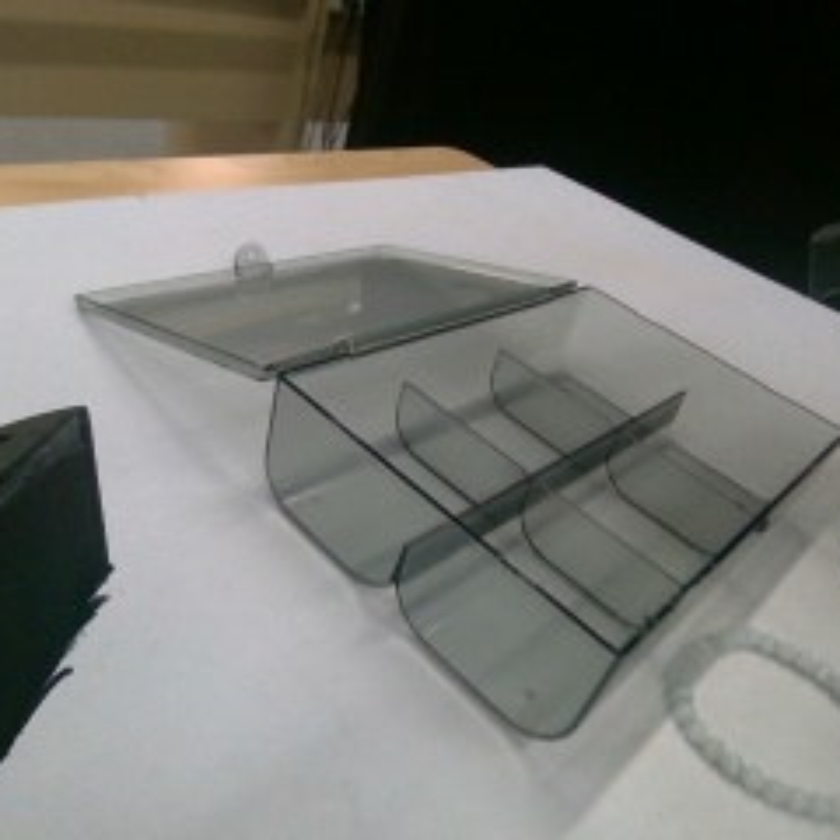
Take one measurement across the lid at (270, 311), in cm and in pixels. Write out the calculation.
True size ≈ 17.3 cm
Endpoints: (82, 311), (512, 311)
Size in pixels = 512 - 82 = 430 px
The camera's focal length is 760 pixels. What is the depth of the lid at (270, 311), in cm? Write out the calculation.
Depth = focal length × true size / size in pixels = 760 × 17.3 / 430 = 30.6 cm
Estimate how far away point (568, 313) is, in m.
0.339
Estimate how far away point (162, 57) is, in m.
1.551
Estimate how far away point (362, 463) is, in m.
0.206
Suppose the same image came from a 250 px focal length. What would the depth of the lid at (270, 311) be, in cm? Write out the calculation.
Depth = focal length × true size / size in pixels = 250 × 17.3 / 430 = 10.1 cm
